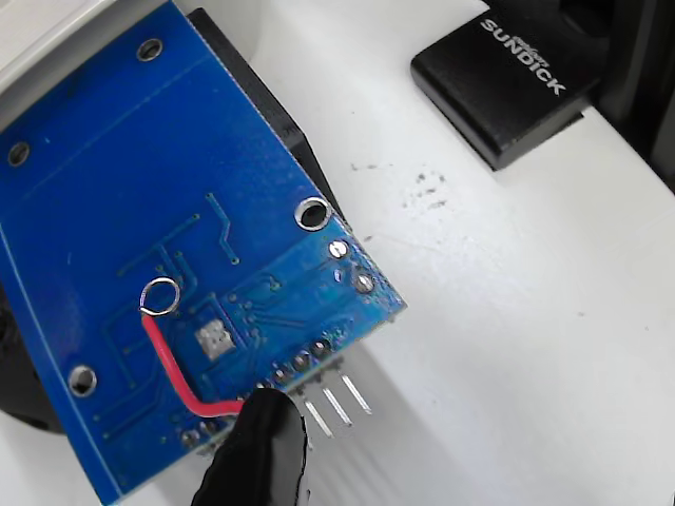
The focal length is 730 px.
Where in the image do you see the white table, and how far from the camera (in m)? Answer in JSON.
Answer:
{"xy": [506, 316], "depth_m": 0.219}

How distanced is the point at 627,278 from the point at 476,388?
2.35 inches

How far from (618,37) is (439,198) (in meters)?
0.08

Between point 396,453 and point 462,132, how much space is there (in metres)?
0.11

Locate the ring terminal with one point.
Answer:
(159, 297)

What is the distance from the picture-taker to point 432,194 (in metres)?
0.24

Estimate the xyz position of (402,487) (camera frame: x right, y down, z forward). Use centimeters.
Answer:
(1.3, 6.9, 20.6)

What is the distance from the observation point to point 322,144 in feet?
0.81

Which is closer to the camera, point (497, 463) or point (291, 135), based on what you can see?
point (291, 135)

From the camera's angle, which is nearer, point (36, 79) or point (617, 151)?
point (36, 79)

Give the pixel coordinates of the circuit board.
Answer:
(127, 157)

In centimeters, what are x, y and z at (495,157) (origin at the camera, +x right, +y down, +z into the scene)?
(4.3, -3.1, 22.5)

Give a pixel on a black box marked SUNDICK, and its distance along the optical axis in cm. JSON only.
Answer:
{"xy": [506, 73], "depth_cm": 22.9}

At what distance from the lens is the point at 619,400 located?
205mm

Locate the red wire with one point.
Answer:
(174, 370)

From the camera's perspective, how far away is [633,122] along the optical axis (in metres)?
0.23

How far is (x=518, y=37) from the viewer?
0.23 metres

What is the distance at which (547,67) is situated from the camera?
0.23 m

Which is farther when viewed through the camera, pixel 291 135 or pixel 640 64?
pixel 640 64

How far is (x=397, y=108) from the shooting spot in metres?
0.25

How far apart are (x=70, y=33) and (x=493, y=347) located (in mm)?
154

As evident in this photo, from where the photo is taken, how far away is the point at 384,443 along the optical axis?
212mm
